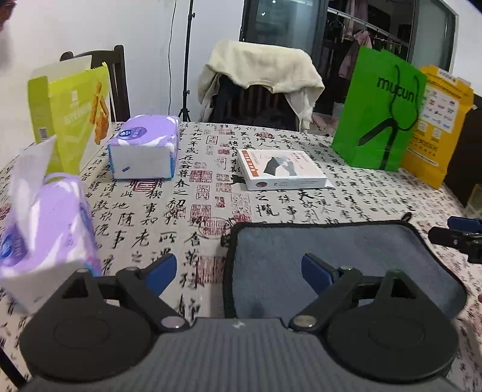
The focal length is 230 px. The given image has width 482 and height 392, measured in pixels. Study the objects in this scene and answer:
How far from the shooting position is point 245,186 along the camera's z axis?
33.6 centimetres

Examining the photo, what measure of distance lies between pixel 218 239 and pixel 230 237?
0.023 meters

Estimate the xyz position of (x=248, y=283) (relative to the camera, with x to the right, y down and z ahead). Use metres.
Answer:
(0.008, 0.073, 0.190)

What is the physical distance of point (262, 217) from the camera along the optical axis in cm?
28.4

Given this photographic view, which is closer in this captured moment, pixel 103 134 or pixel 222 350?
pixel 222 350

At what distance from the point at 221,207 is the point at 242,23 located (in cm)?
170.5

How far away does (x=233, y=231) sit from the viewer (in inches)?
9.20

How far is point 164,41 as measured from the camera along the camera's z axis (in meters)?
1.109

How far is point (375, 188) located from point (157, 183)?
39.4 cm

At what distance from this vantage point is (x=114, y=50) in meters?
0.700

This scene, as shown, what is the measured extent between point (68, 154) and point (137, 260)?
0.705 feet

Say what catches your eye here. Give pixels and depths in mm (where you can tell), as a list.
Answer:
- grey towel (347,257): 229 mm
- white flat box (280,170): 338 mm
- green paper bag (380,112): 372 mm
- yellow bag (434,126)
- lime box (72,120): 260 mm

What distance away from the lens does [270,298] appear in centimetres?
17.9

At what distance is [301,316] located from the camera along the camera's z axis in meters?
0.061

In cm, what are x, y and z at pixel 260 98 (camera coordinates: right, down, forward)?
(11.6, -56.9, 115.5)

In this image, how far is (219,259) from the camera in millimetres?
224

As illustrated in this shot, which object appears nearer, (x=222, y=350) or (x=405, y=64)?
(x=222, y=350)

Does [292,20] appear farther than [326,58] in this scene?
No
